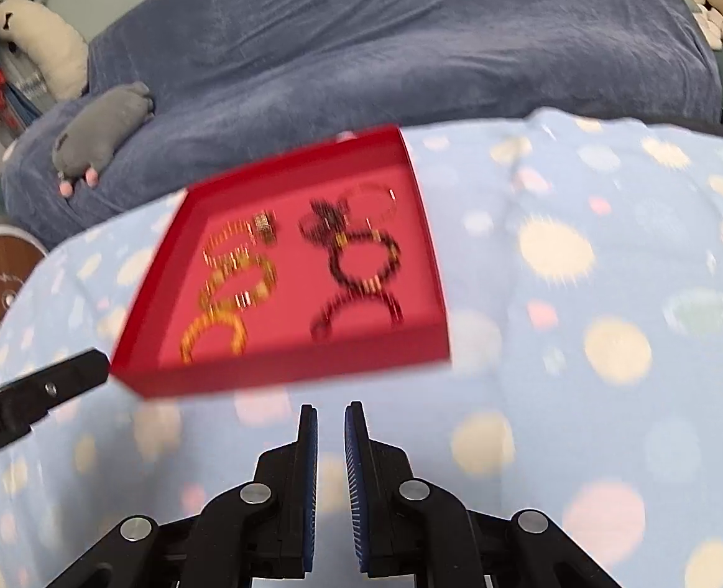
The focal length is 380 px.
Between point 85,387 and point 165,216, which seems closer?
point 85,387

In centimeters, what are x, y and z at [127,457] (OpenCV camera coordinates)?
(-17.8, 12.3, 23.7)

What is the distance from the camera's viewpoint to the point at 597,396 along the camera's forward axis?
186 mm

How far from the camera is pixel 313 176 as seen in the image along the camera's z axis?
39.0 centimetres

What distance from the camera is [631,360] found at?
0.193 m

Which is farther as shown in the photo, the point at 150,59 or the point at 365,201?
the point at 150,59

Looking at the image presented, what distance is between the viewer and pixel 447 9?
2.852 feet

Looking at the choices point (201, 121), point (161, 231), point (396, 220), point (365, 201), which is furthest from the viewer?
point (201, 121)

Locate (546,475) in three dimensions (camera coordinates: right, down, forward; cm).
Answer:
(9.8, 9.1, 16.7)

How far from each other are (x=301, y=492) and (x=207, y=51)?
1.445m

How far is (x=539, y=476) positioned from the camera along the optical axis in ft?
0.553

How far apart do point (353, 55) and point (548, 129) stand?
720 millimetres

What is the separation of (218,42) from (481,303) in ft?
4.311

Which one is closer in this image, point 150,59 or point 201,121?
point 201,121

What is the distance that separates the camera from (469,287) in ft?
0.860

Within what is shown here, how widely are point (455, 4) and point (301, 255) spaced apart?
102.3cm

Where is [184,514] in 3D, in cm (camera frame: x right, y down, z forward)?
(-11.1, 14.0, 19.8)

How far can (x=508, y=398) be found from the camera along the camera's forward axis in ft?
0.663

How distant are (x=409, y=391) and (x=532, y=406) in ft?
0.240

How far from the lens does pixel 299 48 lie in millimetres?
1000

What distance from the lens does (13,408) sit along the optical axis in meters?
0.088

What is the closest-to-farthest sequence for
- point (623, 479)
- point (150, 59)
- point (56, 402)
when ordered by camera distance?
point (56, 402)
point (623, 479)
point (150, 59)

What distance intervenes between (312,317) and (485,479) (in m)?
0.166
